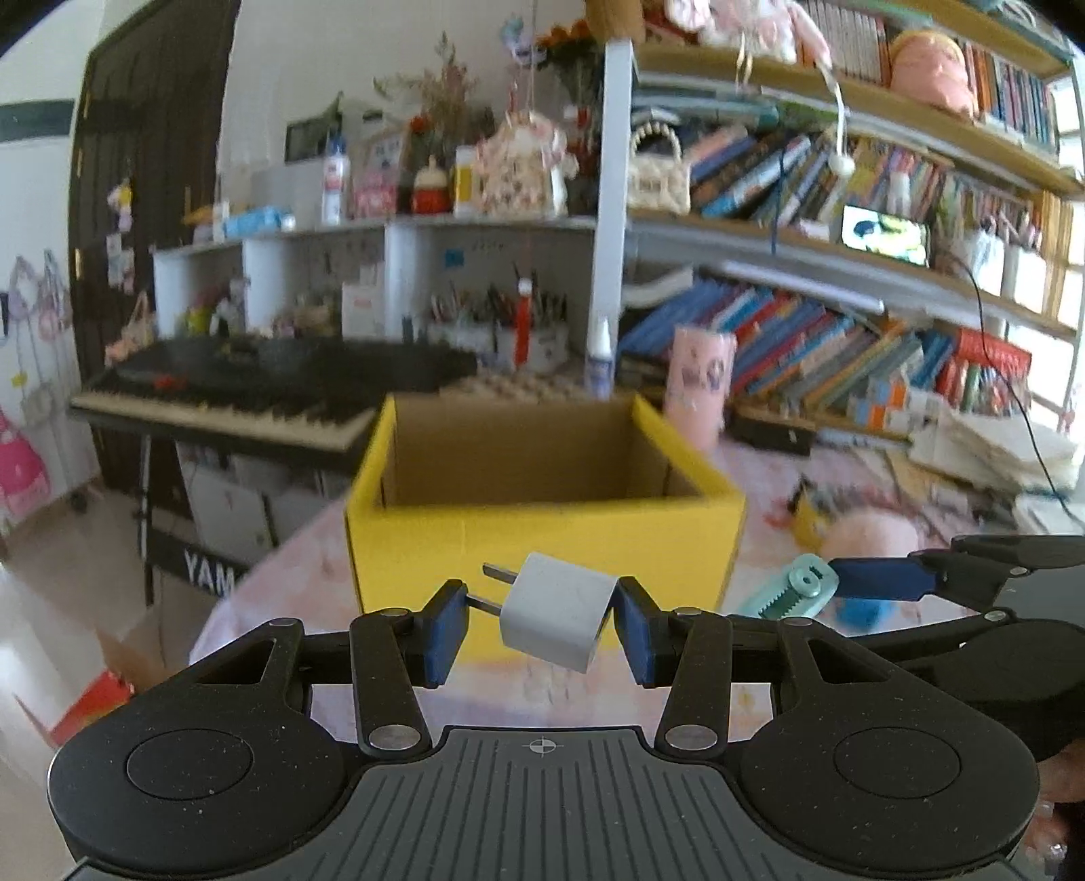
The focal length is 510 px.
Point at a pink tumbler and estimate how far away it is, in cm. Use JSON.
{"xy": [702, 356], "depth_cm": 62.0}
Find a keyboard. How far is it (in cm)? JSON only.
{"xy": [299, 402], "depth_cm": 71.6}
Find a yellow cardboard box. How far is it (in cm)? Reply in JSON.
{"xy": [461, 484], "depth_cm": 48.0}
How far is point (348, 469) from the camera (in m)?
0.596
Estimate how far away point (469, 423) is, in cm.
45.5
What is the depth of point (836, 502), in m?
0.447
